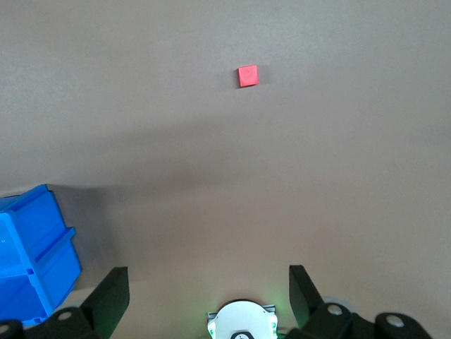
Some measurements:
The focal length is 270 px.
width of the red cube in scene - 3.7 cm
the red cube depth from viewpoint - 51.8 cm
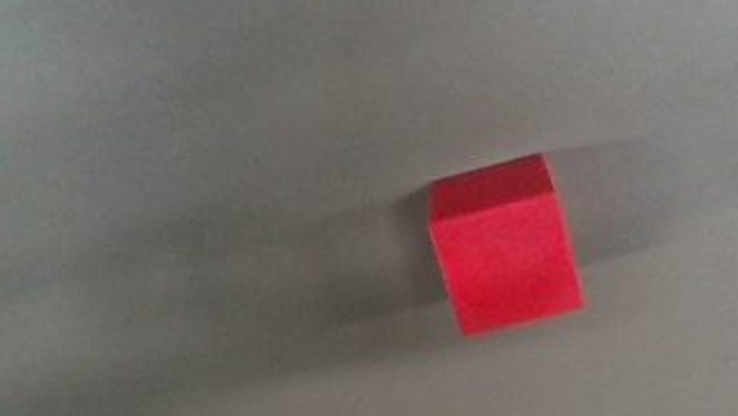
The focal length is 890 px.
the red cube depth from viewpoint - 24.0 cm
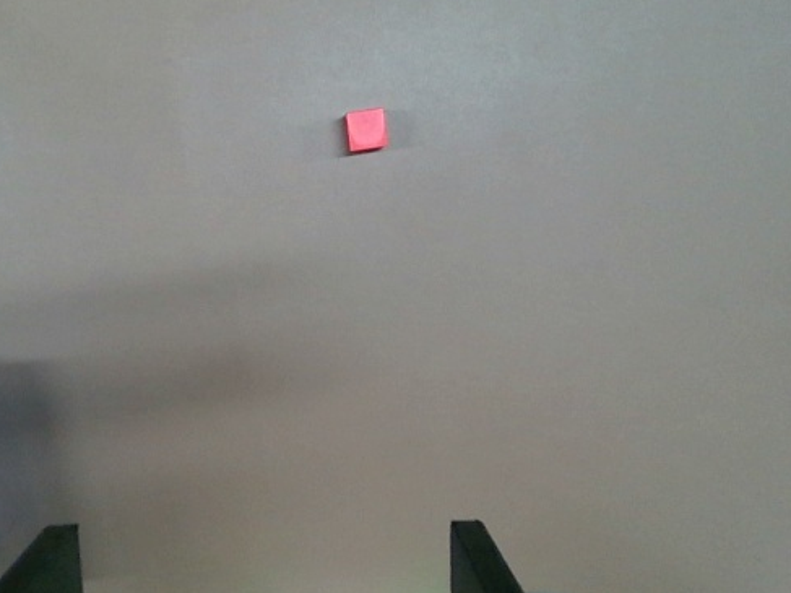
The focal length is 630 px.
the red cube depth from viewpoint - 58.0 cm
